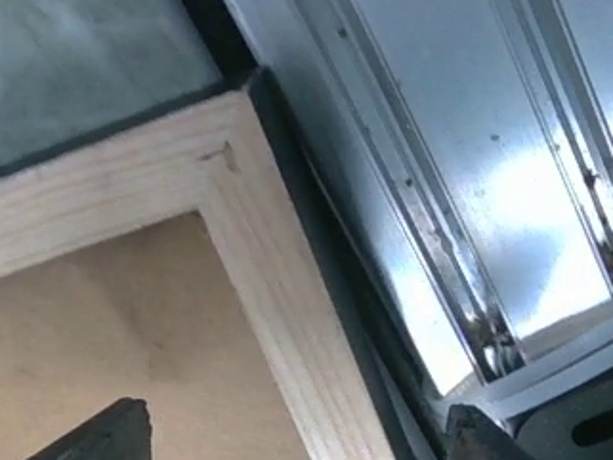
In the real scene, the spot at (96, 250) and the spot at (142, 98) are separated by 2.8 centimeters, point to point.
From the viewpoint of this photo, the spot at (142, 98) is 15.2 centimeters away.
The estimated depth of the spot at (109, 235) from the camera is 13.7 centimeters.
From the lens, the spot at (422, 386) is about 16.8 centimeters away.
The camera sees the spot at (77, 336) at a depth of 15.5 centimeters.
